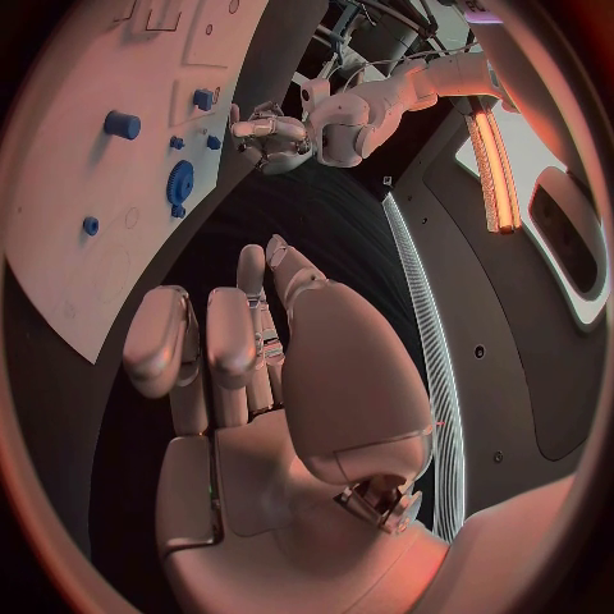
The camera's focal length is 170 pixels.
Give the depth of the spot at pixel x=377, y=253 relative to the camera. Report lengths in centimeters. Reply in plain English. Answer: The distance from the camera to the spot at pixel x=377, y=253 is 168.1 centimeters.
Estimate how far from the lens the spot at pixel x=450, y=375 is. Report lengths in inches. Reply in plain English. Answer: The spot at pixel x=450, y=375 appears at a camera distance of 42.1 inches.
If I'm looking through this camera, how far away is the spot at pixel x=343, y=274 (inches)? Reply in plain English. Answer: From where the picture was taken, the spot at pixel x=343, y=274 is about 47.8 inches away.
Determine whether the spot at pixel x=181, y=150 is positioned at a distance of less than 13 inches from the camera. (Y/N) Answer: Y
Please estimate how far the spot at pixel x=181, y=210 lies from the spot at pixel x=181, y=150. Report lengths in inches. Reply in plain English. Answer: The Euclidean distance from the spot at pixel x=181, y=210 to the spot at pixel x=181, y=150 measures 3.3 inches.
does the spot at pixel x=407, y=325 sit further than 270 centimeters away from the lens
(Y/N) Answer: N
